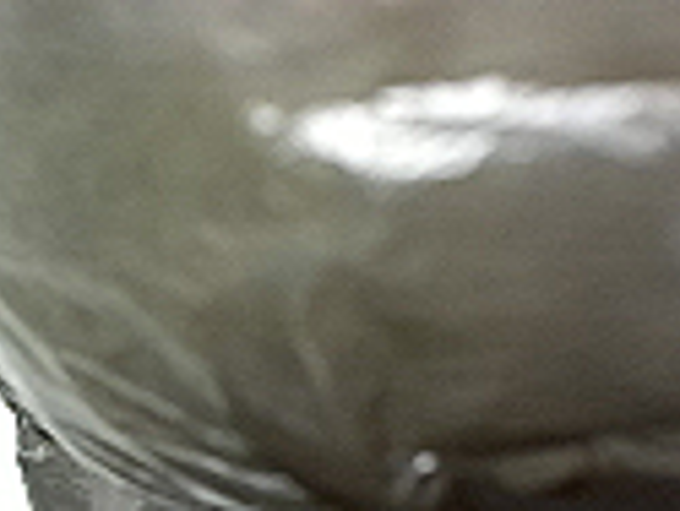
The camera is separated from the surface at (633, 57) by 11 centimeters.
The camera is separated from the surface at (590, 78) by 11 centimeters.
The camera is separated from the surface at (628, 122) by 11 centimeters.
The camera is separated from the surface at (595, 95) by 11 centimeters.
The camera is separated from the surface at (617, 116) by 11 centimeters.
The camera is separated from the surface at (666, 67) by 11 centimeters.
